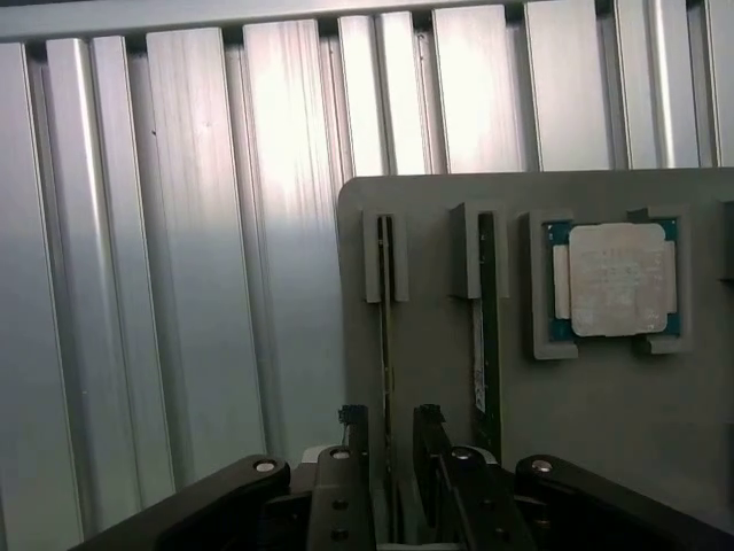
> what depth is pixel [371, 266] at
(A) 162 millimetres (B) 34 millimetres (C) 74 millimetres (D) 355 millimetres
A
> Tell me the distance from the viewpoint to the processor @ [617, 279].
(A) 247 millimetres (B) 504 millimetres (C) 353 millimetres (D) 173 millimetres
D
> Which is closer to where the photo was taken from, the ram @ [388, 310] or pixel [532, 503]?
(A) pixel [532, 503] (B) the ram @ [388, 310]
A
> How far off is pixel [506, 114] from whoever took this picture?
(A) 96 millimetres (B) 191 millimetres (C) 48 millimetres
B
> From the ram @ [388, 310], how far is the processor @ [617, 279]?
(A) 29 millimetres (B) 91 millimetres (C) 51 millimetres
B
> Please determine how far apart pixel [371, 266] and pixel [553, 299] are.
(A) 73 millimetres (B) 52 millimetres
A
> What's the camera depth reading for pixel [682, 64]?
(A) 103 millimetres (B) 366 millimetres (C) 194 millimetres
C
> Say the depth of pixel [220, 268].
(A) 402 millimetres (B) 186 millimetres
B
